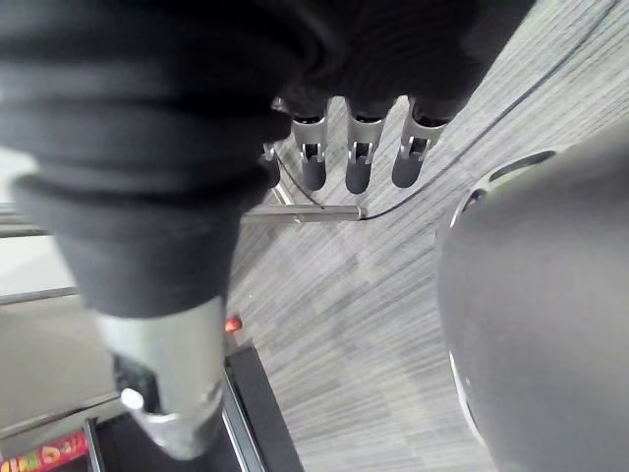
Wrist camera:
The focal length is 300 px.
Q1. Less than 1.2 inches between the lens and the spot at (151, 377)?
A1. No.

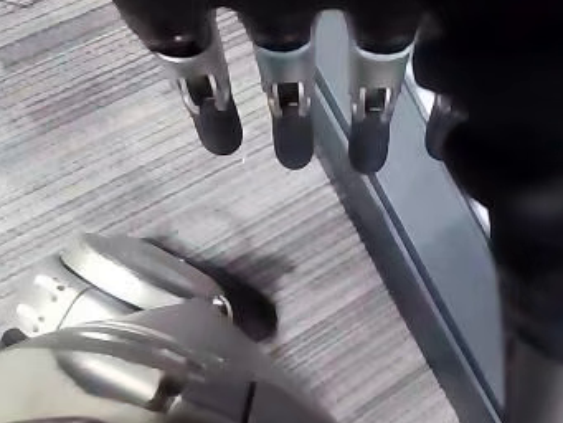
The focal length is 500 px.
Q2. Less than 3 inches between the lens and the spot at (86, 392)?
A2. No.

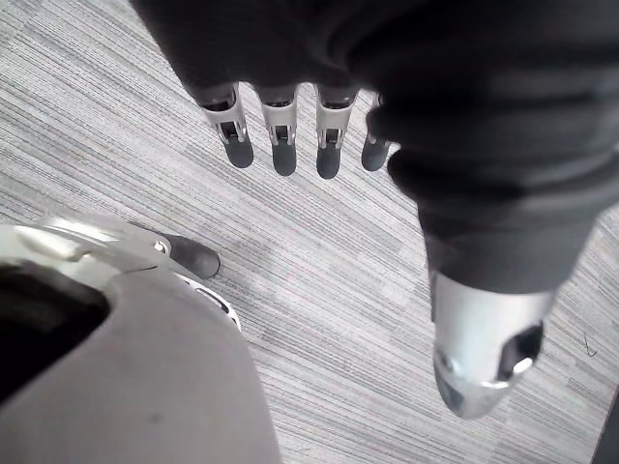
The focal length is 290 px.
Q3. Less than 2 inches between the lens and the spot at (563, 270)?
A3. No.

